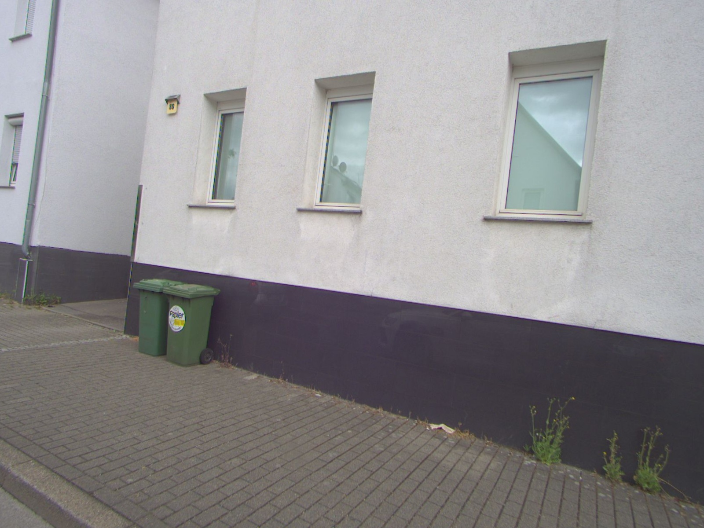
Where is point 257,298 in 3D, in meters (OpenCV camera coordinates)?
(-1.16, 0.40, 5.22)

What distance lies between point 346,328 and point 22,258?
7.06 m

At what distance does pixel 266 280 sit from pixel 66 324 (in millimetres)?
3870

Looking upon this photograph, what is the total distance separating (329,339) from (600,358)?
8.22 ft

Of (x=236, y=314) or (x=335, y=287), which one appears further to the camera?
(x=236, y=314)

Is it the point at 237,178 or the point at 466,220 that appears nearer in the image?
the point at 466,220

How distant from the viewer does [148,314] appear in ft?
17.6

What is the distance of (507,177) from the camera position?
432 cm

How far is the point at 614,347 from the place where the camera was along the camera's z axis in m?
3.56

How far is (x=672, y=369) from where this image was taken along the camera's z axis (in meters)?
3.37

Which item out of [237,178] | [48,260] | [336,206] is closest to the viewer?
[336,206]

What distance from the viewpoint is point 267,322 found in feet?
16.8

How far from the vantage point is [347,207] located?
16.7 feet

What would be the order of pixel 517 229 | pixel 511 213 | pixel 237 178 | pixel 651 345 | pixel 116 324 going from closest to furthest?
pixel 651 345, pixel 517 229, pixel 511 213, pixel 237 178, pixel 116 324

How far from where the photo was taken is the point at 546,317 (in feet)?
12.5

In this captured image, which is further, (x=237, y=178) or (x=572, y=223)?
(x=237, y=178)

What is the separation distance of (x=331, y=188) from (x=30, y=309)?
6224 mm

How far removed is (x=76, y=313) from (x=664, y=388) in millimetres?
8545

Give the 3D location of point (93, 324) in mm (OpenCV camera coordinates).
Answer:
(-4218, 940, 6882)

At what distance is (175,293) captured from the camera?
197 inches

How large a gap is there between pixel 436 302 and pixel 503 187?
126cm

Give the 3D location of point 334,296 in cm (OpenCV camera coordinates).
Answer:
(-19, 34, 472)

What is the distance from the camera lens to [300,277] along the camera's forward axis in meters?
4.99
